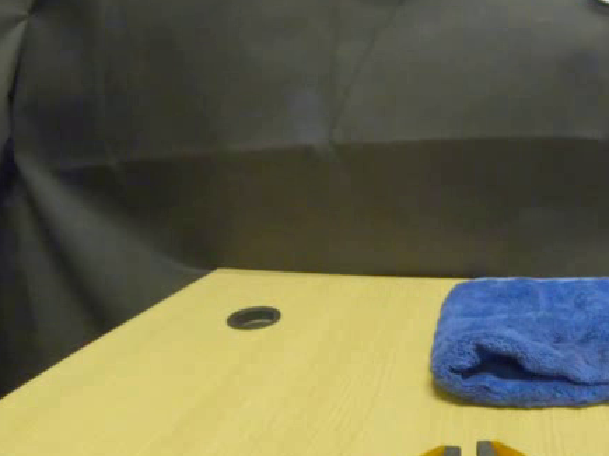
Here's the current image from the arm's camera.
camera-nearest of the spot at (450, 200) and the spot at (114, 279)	the spot at (450, 200)
